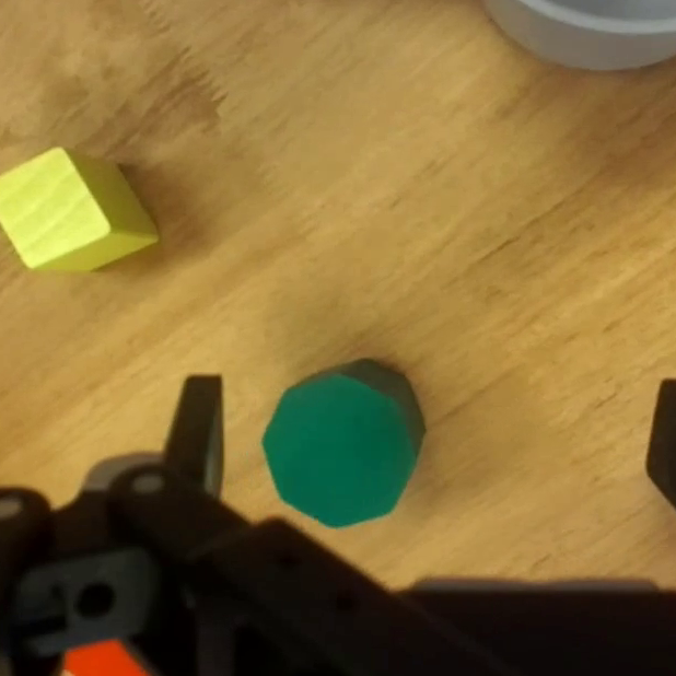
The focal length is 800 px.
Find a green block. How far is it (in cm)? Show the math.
Position in the image: (339, 450)
Edge pixels: (324, 371), (369, 520)
Size in the image = sqrt((369 - 324)^2 + (520 - 371)^2) = 156 px
True size ≈ 3.8 cm
Depth = focal length * true size / size in the image = 800 * 3.8 / 156 = 19.5 cm
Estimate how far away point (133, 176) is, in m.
0.252
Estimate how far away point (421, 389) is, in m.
0.232
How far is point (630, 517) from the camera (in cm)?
21.9
